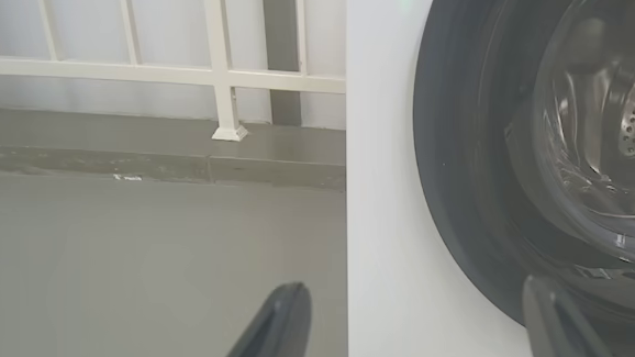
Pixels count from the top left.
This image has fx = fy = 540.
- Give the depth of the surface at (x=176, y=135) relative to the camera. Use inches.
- 52.5in
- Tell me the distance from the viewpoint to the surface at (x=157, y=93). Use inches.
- 53.3in
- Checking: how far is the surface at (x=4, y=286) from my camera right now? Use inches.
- 39.0in
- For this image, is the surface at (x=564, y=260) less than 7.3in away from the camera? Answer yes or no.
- no
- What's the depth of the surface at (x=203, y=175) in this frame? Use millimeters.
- 1276mm
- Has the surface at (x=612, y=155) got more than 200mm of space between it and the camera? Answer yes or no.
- yes
